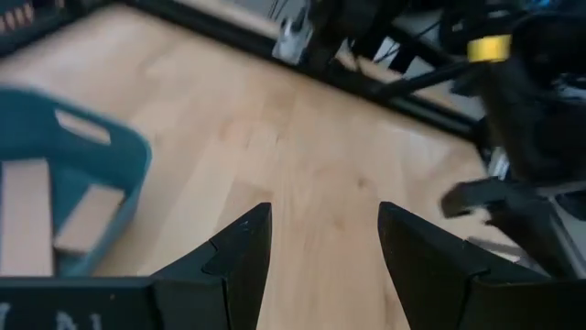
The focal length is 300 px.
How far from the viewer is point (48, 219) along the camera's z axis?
0.775 ft

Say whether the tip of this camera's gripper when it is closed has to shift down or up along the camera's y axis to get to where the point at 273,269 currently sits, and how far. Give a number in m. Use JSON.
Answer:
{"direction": "down", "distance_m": 0.080}

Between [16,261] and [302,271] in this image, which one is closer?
[16,261]

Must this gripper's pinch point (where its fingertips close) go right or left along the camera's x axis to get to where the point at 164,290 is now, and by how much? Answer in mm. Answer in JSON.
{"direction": "left", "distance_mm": 27}

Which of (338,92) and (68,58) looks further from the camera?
(338,92)

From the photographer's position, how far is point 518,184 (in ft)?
0.729

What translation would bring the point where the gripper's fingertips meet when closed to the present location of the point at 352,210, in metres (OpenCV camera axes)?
(0.061, 0.034, 0.266)

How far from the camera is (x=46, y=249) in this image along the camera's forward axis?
0.221 meters

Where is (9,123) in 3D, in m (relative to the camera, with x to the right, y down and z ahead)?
(-0.240, -0.038, 0.246)

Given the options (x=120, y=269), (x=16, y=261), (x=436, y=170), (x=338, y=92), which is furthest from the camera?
(x=338, y=92)

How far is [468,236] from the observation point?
16.40 inches

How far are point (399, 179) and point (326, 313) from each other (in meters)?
0.245

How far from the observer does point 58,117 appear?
251 millimetres

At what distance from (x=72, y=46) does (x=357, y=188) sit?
1.438 feet

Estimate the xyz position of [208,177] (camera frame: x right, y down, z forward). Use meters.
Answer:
(-0.099, 0.010, 0.337)

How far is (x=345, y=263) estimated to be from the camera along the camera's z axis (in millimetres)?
321

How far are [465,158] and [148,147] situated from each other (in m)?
0.545

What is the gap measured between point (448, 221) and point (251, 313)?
1.366 ft

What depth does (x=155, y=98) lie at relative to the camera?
391mm

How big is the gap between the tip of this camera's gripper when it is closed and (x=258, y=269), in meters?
0.034

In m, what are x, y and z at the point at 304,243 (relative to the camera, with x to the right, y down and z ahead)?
(0.010, 0.081, 0.321)

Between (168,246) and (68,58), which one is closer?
(168,246)

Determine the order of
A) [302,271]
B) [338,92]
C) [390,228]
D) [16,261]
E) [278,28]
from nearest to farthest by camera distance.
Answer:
[390,228] < [16,261] < [302,271] < [338,92] < [278,28]

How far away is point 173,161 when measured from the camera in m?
0.336

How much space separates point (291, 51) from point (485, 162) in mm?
430

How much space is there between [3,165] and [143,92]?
7.00 inches

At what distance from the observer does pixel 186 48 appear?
493 millimetres
